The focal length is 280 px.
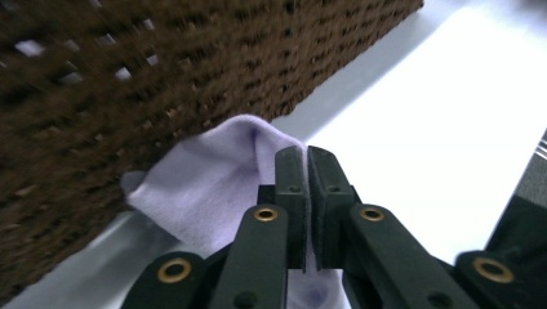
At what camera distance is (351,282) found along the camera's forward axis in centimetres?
7.3

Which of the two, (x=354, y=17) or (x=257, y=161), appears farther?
(x=354, y=17)

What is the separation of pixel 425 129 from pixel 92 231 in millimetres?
198

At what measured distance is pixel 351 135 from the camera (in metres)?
0.18

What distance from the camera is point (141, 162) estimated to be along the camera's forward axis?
117 mm

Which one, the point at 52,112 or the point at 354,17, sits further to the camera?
the point at 354,17

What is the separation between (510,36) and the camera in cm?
24.9

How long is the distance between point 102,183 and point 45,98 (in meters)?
0.04

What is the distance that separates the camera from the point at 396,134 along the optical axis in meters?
0.18

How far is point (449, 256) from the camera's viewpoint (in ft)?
0.46

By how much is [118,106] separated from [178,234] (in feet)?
0.17

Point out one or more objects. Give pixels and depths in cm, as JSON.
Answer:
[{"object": "basket wall", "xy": [129, 77], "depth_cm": 9.0}, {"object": "sock", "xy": [213, 187], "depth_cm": 11.9}]

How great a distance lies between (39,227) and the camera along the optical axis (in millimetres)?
102

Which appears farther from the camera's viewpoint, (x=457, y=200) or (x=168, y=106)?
(x=457, y=200)

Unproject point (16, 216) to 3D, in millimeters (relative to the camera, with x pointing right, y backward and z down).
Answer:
(-86, -92, 21)

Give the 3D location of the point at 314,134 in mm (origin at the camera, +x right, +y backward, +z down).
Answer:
(26, -178, -13)

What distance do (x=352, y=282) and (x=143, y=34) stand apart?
9.3 cm

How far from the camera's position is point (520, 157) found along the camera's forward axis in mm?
177
